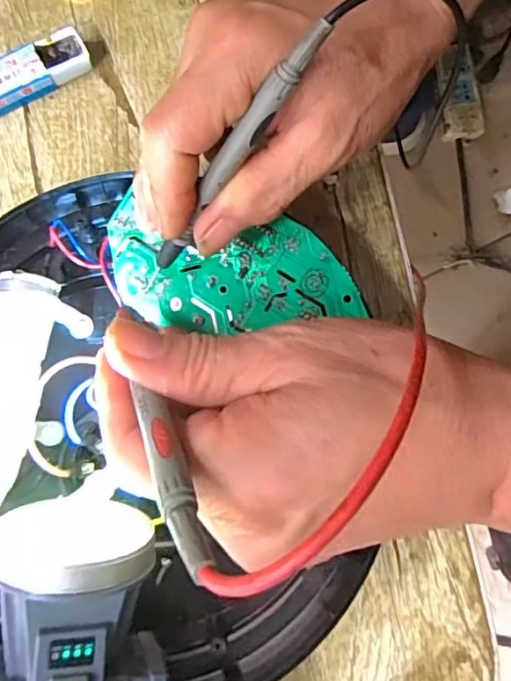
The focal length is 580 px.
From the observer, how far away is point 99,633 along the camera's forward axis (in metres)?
0.215

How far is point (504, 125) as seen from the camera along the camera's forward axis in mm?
797

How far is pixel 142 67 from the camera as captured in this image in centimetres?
30.3

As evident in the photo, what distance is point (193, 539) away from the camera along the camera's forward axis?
153 millimetres

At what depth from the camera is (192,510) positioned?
0.160 metres

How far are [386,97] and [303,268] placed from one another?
8.5cm

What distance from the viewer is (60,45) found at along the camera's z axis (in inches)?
11.38

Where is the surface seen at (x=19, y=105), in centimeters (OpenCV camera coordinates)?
(-13.1, -13.1, 29.7)

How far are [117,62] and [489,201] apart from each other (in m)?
0.643

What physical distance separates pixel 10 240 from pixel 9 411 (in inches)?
3.33

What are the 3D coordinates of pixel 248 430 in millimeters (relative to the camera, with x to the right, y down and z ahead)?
(-3, 23, 178)

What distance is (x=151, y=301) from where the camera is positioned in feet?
0.913

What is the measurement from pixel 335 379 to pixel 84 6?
26.3 centimetres

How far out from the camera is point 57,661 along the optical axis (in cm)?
21.0

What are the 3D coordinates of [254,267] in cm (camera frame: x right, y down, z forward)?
(-0.1, -3.6, 26.9)

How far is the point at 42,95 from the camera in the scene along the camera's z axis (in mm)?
297
